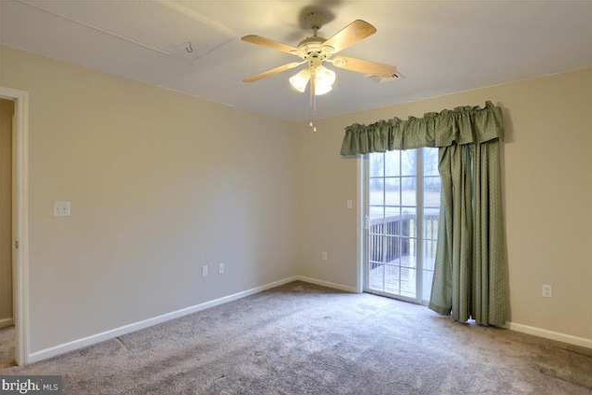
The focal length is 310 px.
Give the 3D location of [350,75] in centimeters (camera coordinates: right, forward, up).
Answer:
(49, 279, 110)

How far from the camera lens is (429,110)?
11.4 feet

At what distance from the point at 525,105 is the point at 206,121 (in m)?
3.22

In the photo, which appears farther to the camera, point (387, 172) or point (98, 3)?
point (387, 172)

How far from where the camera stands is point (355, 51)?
2.36 m

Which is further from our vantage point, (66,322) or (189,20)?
(66,322)

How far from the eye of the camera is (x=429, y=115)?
3.36m

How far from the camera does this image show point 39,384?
2.13 m

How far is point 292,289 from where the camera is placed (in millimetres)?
4238

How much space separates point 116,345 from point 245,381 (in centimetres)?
128

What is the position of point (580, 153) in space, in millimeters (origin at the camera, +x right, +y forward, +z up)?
(2432, 2659, 376)

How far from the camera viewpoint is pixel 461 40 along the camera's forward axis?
218 centimetres

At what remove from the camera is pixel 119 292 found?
2.86m

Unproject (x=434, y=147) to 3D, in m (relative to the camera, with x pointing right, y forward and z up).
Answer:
(1.50, 3.36, 0.55)

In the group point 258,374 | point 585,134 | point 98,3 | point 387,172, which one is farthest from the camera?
point 387,172

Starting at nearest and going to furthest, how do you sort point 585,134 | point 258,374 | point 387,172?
point 258,374 → point 585,134 → point 387,172

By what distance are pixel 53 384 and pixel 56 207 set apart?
128 cm

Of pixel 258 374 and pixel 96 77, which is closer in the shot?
pixel 258 374

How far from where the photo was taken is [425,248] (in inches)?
142

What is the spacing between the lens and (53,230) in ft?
8.16

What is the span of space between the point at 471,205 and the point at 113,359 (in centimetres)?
348

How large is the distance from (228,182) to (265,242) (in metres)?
1.01

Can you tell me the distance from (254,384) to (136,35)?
251 centimetres
